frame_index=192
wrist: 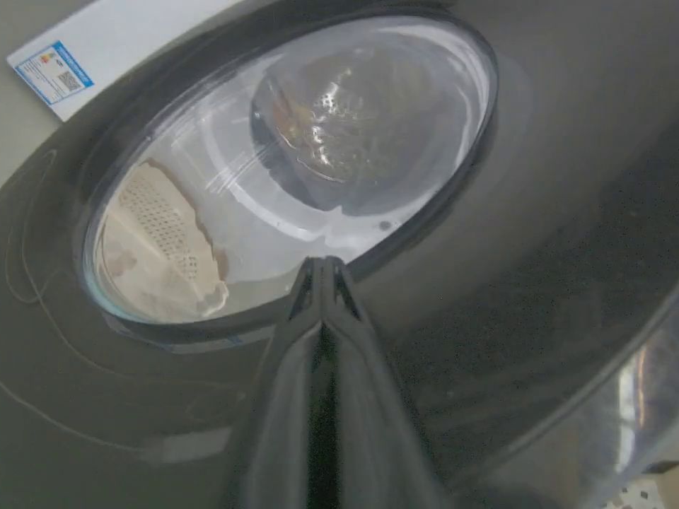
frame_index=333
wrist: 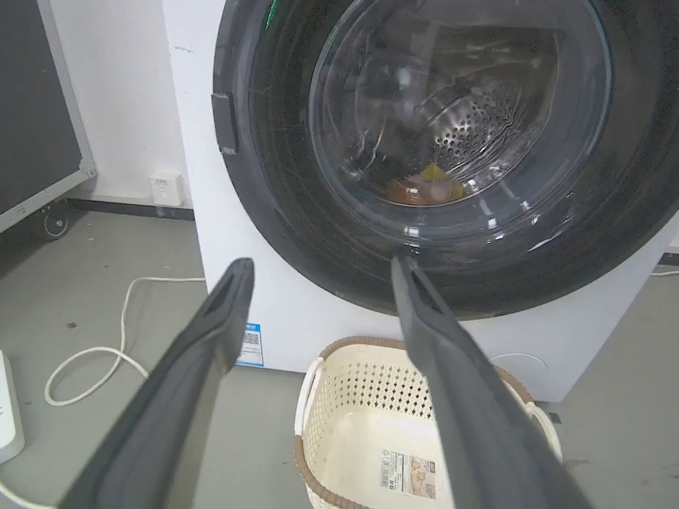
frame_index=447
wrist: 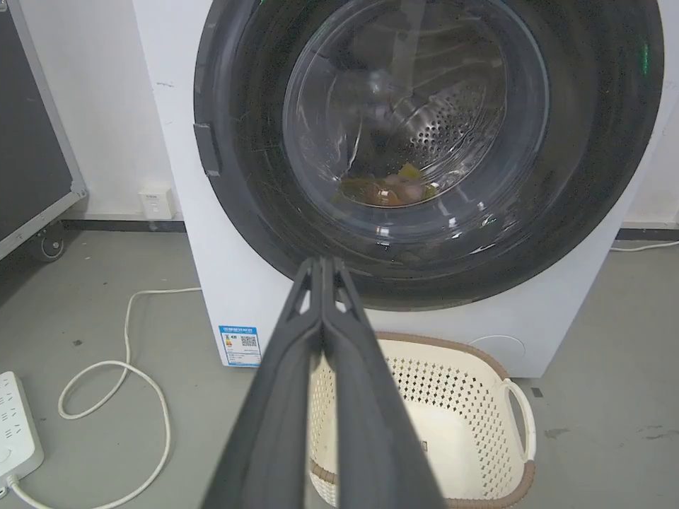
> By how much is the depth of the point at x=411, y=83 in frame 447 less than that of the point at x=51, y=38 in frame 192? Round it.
7 centimeters
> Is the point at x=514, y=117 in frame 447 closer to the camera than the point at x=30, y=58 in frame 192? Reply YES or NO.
YES
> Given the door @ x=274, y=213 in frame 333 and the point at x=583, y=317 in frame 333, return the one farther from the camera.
the point at x=583, y=317 in frame 333
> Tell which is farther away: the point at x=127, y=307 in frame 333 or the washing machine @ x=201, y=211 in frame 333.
the point at x=127, y=307 in frame 333
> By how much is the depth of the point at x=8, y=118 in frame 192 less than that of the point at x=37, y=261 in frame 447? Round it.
57 centimeters
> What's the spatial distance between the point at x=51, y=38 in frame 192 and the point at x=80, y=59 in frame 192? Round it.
~8 centimeters
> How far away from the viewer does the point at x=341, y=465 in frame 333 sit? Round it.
~53 centimeters
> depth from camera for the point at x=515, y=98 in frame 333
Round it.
~38 centimeters
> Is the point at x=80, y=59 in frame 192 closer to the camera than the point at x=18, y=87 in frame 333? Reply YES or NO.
YES
